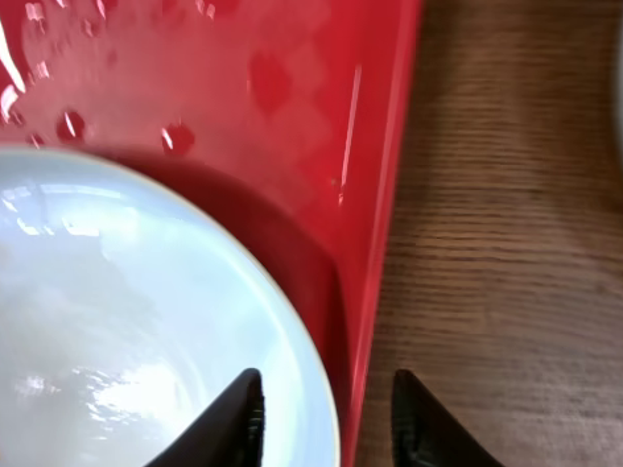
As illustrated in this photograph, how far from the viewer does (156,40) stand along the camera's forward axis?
0.436 ft

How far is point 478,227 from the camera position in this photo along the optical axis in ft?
0.44

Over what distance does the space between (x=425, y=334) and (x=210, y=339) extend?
0.07 meters

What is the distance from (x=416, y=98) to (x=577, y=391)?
0.370 ft

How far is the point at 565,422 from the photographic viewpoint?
0.475 ft

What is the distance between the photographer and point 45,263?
149mm

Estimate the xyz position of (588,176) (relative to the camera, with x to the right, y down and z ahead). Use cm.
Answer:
(8.6, -1.8, 12.8)

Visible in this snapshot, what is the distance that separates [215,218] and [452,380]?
0.10 m

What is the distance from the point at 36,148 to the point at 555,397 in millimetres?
195

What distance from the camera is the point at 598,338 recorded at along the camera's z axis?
13.8cm

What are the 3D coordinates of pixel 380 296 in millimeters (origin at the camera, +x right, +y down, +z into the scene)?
(23, 21, 143)

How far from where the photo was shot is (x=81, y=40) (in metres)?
0.14

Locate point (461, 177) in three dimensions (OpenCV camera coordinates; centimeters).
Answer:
(4.7, -1.8, 13.3)

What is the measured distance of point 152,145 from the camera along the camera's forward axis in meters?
0.14

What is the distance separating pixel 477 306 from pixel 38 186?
5.84 inches

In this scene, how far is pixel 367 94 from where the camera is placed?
0.13m

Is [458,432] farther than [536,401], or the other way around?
[536,401]

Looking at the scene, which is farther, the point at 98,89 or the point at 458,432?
the point at 98,89

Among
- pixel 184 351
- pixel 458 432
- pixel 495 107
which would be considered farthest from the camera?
pixel 184 351

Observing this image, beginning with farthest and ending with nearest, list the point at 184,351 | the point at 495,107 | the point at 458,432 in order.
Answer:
the point at 184,351 → the point at 495,107 → the point at 458,432

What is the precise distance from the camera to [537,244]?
0.13m

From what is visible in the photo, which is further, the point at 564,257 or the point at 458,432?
the point at 564,257

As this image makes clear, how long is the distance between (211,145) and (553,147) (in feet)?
0.35
